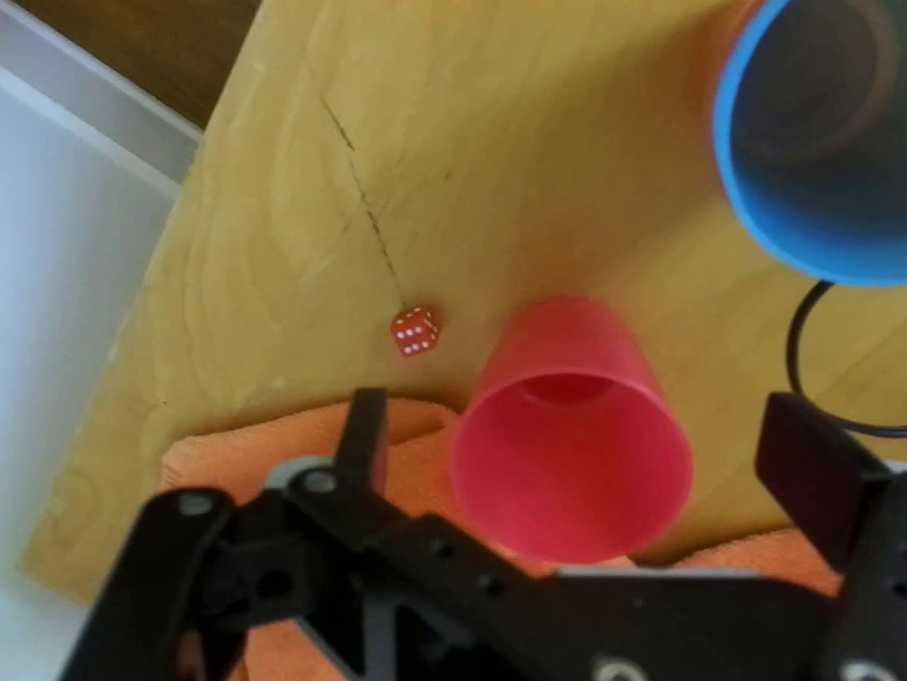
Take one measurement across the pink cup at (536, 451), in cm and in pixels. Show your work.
Actual size ≈ 7.3 cm
Endpoints: (454, 494), (658, 390)
Size in the image = √((658 - 454)² + (494 - 390)²) = 229 px
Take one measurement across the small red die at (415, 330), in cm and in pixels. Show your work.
Actual size ≈ 1.9 cm
Endpoints: (393, 337), (437, 324)
Size in the image = √((437 - 393)² + (337 - 324)²) = 46 px
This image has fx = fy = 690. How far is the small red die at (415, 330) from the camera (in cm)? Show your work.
Distance = focal length × actual size / size in the image = 690 × 1.9 / 46 = 28.5 cm
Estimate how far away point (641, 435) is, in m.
0.252
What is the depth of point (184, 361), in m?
0.329
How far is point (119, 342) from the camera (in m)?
0.329
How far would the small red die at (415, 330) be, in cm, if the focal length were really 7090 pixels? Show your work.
Distance = focal length × actual size / size in the image = 7090 × 1.9 / 46 = 292.8 cm
